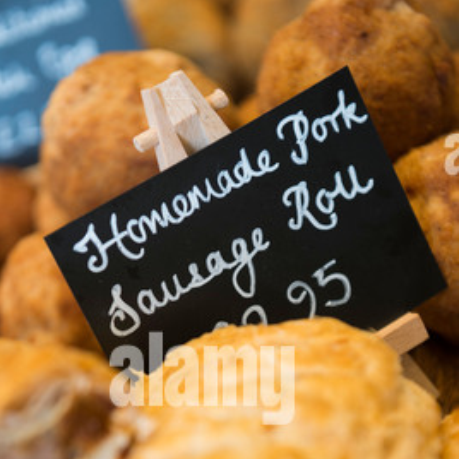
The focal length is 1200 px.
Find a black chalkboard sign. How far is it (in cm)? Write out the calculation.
Pixel: (257, 233)
Edges: (69, 281), (405, 196)
Size in the image = sqrt((405 - 69)^2 + (281 - 196)^2) = 347 px
Real size ≈ 9.7 cm
Distance = focal length * real size / size in the image = 1200 * 9.7 / 347 = 33.5 cm
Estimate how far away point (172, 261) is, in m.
0.337
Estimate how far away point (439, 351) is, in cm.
37.2
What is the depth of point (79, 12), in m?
0.449
